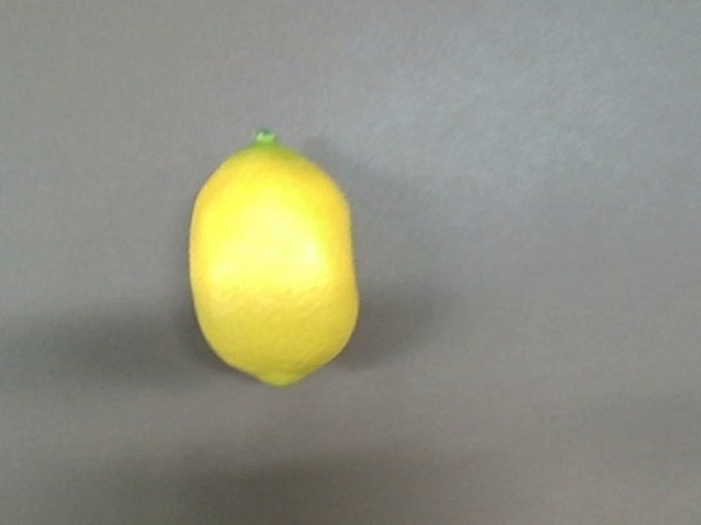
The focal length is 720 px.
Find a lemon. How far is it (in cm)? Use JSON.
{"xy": [273, 222], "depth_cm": 23.5}
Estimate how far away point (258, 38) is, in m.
0.28
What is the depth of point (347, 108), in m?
0.29
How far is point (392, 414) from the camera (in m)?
0.30
